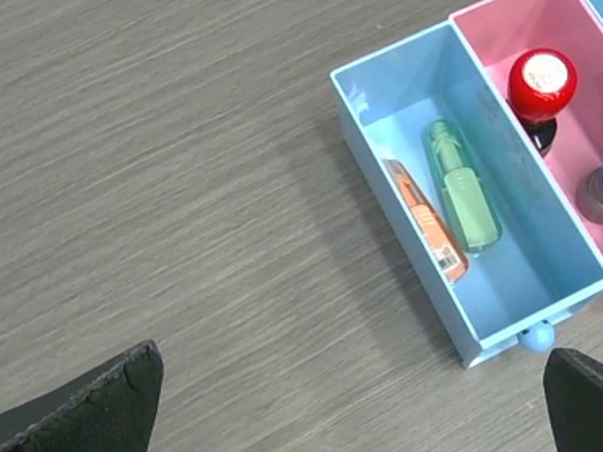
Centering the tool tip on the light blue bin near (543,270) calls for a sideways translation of 10.5 centimeters to the right.
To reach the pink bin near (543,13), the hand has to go right.
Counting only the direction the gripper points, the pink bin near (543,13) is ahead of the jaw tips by 28.5 centimeters.
